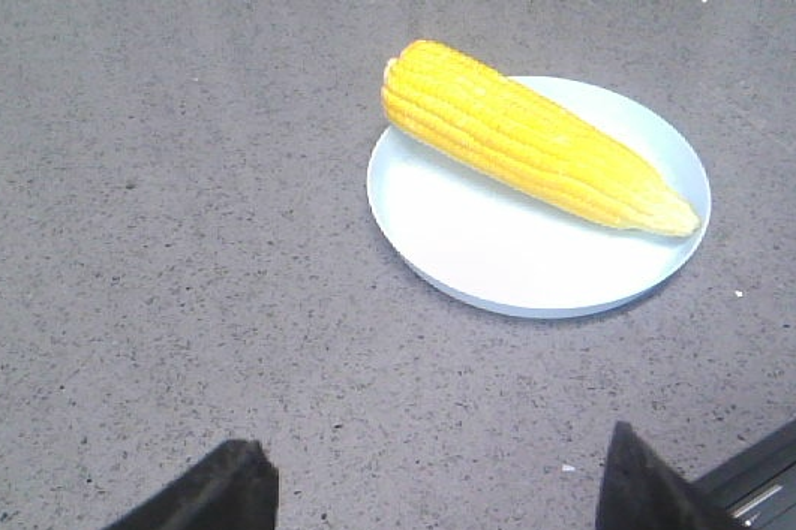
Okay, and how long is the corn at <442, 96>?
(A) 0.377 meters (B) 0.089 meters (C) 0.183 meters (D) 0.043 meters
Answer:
C
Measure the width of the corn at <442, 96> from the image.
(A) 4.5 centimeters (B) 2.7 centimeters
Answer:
A
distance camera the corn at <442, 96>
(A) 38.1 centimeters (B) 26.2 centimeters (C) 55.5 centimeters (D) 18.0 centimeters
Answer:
A
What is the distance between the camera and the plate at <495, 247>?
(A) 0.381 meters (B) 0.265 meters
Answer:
A
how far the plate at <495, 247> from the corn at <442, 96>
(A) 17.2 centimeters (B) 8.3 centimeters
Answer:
B
